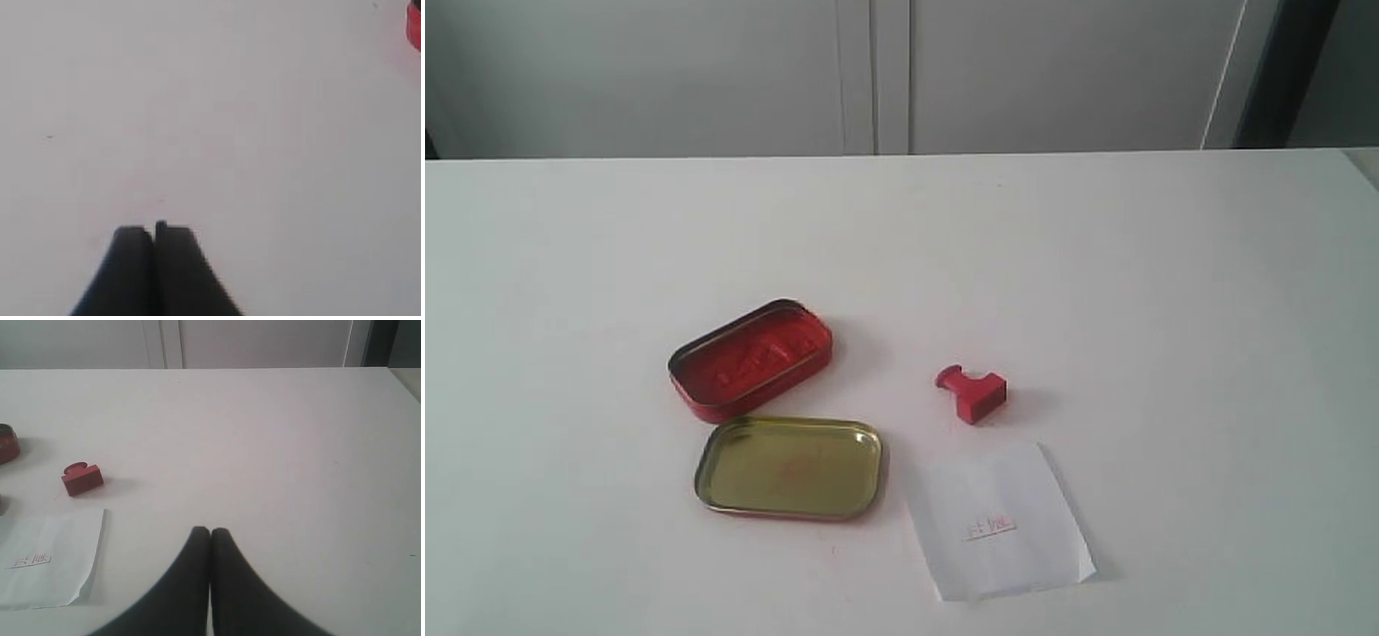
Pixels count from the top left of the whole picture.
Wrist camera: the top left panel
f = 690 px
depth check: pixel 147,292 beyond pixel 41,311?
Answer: No.
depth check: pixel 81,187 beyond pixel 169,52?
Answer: No.
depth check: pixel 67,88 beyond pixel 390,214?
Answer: Yes.
